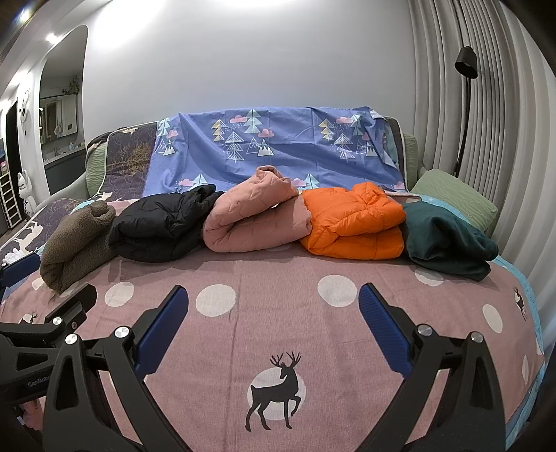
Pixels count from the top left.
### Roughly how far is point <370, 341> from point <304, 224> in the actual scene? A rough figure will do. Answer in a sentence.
The actual distance between point <370, 341> and point <304, 224> is close to 243 mm.

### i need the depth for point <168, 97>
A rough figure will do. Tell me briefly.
The scene depth at point <168, 97> is 1121 mm.

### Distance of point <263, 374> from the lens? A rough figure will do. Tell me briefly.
Along the camera's viewing axis, point <263, 374> is 192 mm out.

